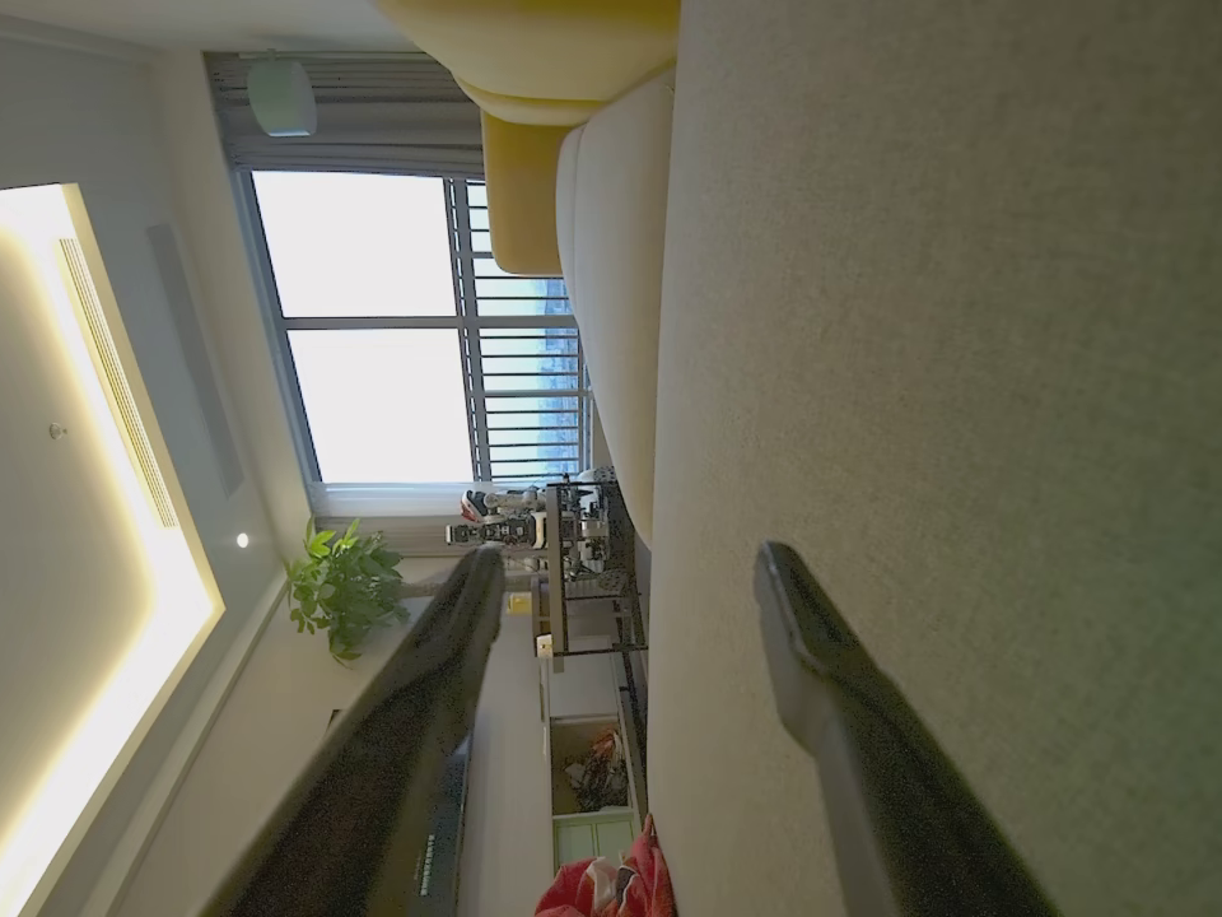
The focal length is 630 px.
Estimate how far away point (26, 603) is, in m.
2.25
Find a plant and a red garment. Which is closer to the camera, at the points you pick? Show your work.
Plant: pixel (343, 587), depth ≈ 372.4 cm
Red garment: pixel (632, 883), depth ≈ 49.7 cm
Compare the depths: 49.7 < 372.4
Closer: red garment
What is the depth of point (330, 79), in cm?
309.9
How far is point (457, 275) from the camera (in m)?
3.89
